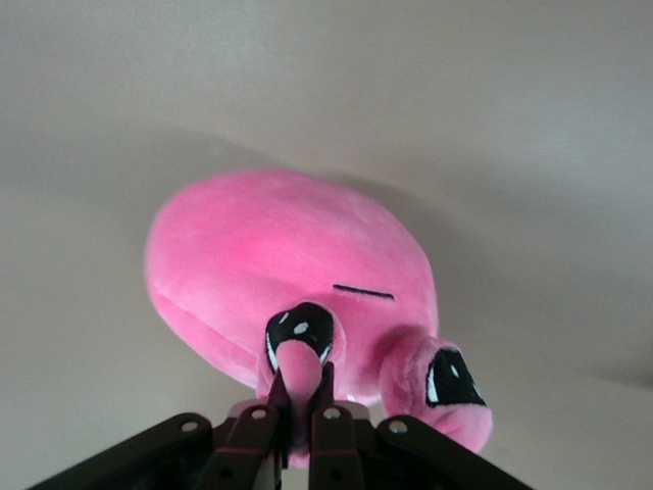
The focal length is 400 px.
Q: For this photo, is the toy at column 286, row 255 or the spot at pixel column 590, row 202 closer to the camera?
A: toy at column 286, row 255
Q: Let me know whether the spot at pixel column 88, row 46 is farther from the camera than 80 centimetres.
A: no
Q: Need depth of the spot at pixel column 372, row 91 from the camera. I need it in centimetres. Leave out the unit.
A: 36.0
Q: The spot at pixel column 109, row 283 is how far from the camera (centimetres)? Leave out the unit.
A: 44.0
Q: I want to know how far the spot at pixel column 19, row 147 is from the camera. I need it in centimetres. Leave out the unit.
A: 39.0
